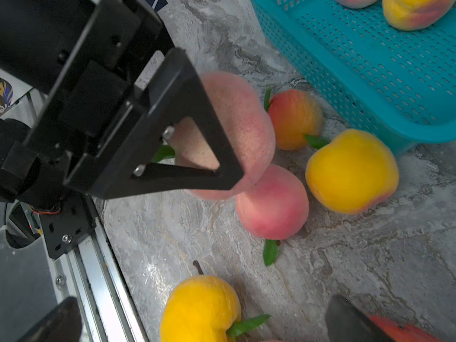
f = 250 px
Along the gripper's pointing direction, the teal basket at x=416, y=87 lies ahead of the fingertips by 263 millimeters.
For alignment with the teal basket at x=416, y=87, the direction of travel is right.
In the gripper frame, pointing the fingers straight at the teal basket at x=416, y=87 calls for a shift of 262 millimeters to the right and 33 millimeters up.
